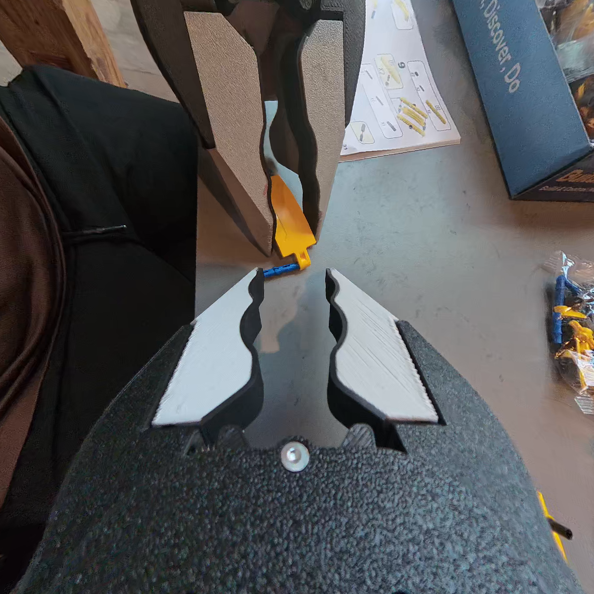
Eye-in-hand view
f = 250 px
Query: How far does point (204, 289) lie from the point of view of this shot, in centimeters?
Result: 14.6 cm
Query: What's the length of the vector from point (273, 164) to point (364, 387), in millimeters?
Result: 163 mm
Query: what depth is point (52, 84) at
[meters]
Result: 0.251 m
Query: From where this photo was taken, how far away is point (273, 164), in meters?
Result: 0.176 m
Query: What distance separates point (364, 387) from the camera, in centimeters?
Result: 7.1 cm
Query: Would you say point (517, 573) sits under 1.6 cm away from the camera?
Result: No
